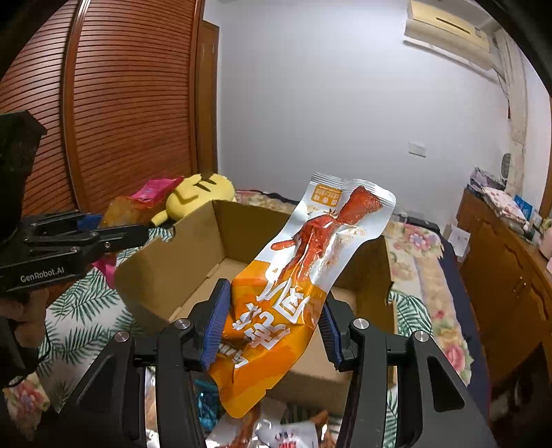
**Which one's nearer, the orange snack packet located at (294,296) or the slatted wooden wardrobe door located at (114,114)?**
The orange snack packet

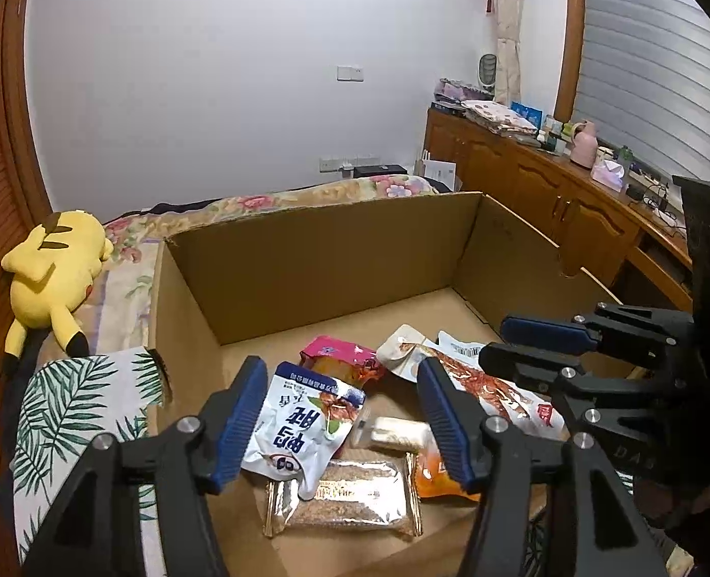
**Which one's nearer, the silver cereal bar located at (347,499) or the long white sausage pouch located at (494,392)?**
The silver cereal bar

